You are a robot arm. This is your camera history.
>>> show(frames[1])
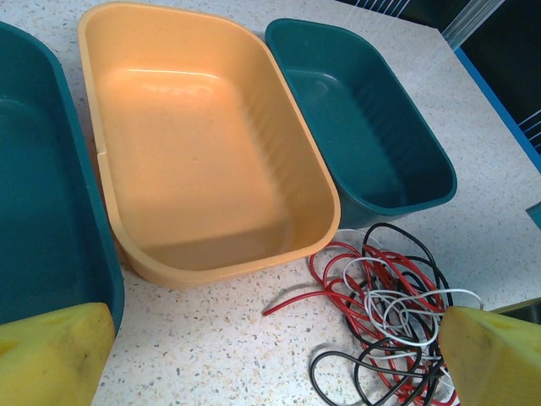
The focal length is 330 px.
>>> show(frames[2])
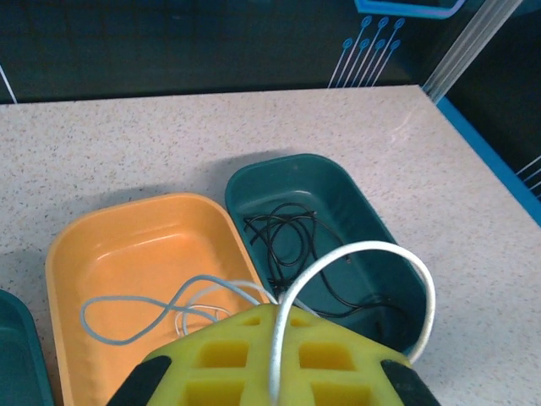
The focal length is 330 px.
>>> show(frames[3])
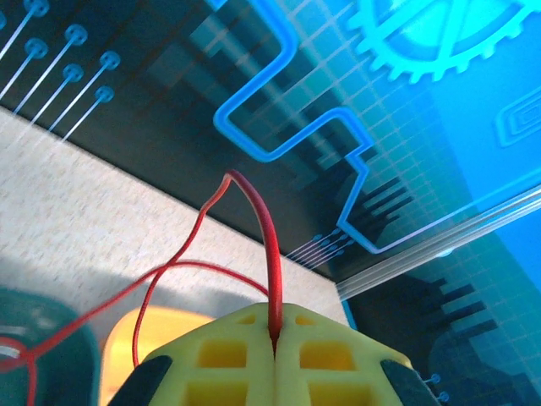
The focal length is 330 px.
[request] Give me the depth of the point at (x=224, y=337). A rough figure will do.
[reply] 7 cm
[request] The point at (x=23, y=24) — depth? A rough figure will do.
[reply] 31 cm
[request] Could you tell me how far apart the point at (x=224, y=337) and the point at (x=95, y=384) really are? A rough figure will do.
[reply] 22 cm
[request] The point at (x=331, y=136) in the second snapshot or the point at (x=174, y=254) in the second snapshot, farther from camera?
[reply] the point at (x=331, y=136) in the second snapshot
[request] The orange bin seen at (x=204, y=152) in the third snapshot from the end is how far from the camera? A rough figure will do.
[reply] 31 cm
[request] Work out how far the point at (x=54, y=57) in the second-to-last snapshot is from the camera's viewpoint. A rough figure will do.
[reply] 40 cm
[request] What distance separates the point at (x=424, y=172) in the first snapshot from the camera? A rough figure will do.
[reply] 36 cm
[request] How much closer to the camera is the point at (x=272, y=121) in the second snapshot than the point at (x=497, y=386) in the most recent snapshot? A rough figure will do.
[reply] 14 cm
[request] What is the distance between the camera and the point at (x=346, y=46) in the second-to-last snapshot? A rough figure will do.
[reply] 57 cm
